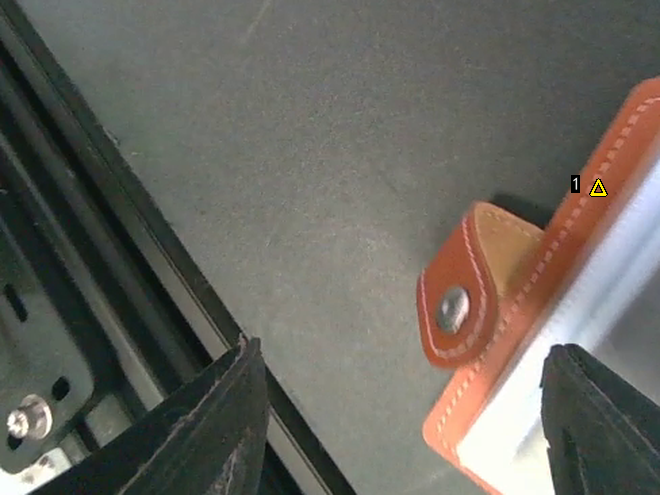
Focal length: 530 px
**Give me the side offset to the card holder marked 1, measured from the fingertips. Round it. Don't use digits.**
right by four centimetres

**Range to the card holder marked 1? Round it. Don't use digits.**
twelve centimetres

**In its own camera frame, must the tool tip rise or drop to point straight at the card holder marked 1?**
up

